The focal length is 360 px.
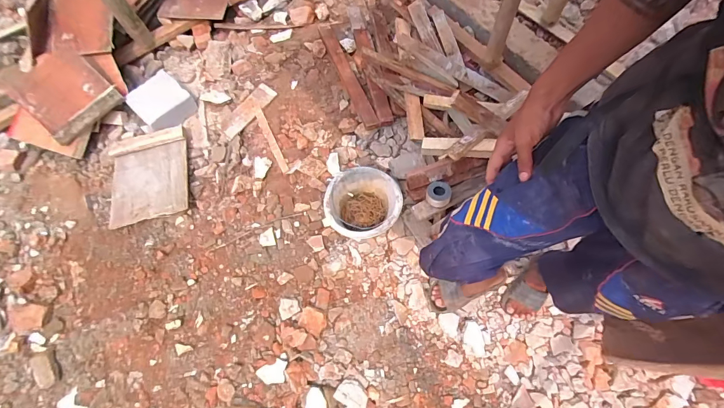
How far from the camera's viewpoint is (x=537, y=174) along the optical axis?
538 millimetres

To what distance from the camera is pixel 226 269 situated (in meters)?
1.293

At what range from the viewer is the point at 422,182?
1.298 meters

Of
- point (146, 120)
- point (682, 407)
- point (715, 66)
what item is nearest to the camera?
point (715, 66)

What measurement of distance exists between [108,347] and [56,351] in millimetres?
176

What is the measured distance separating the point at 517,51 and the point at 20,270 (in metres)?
2.095

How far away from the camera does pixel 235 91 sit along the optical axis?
62.55 inches

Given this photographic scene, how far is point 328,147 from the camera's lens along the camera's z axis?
1.491m

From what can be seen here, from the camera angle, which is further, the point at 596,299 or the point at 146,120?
the point at 146,120

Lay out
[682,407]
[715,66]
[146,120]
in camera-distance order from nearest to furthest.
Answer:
[715,66] < [682,407] < [146,120]

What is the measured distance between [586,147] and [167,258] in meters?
1.326

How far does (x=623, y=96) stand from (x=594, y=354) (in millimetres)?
1055

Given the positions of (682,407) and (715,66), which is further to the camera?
(682,407)

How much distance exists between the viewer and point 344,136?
1.480 m

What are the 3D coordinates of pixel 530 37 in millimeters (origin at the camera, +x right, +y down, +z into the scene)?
(730, -719, 1567)

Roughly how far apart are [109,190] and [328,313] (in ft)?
3.195

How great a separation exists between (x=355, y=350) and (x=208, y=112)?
1161 mm

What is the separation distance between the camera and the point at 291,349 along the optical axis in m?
1.213

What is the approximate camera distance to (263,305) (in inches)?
49.35

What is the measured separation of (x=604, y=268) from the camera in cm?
62.0

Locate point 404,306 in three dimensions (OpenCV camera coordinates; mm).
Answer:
(148, 356, 1265)

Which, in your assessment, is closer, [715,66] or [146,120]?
[715,66]

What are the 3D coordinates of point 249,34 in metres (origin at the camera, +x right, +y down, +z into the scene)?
(-0.533, -0.803, 1.711)
